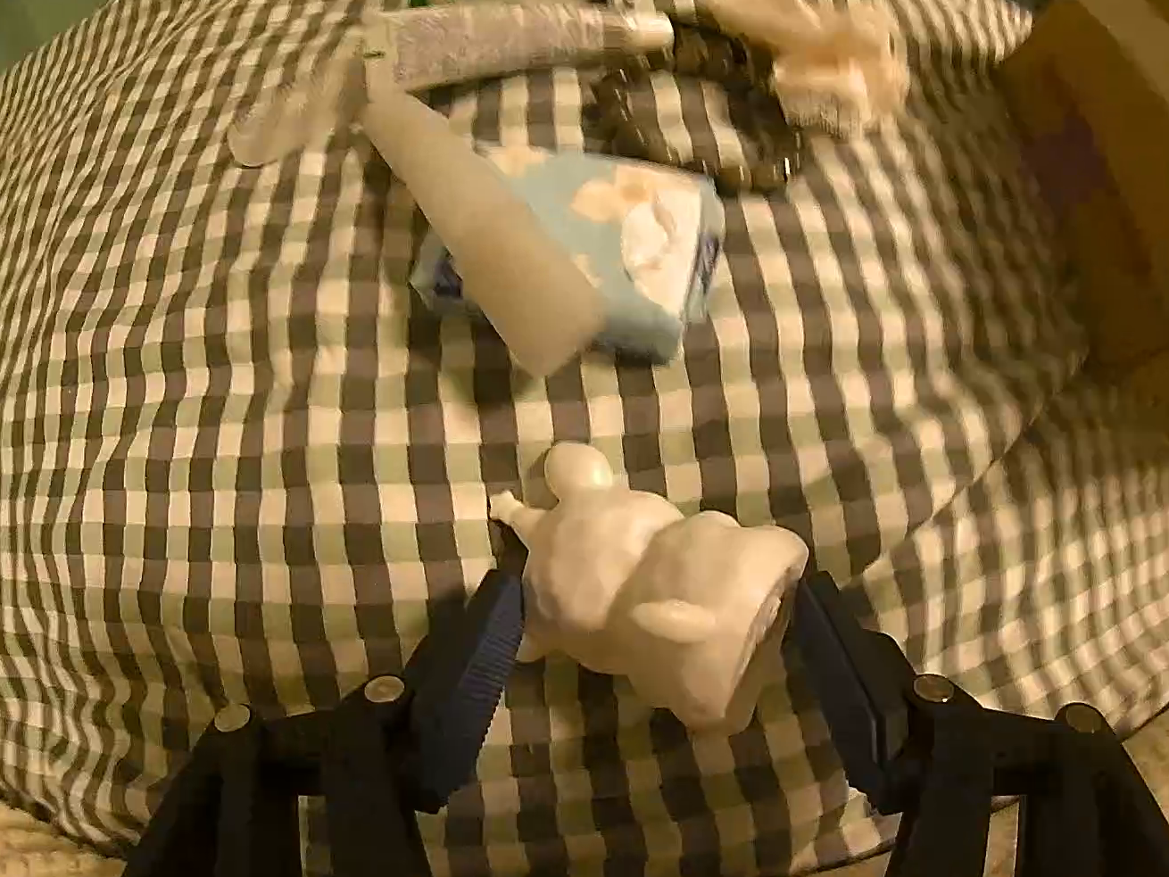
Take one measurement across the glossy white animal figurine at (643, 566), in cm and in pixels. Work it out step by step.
Physical span ≈ 4.0 cm
Endpoints: (601, 672), (669, 503)
Apparent span = √((669 - 601)² + (672 - 503)²) = 182 px
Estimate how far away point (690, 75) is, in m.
0.178
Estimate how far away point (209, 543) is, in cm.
11.1
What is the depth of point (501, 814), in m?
0.109
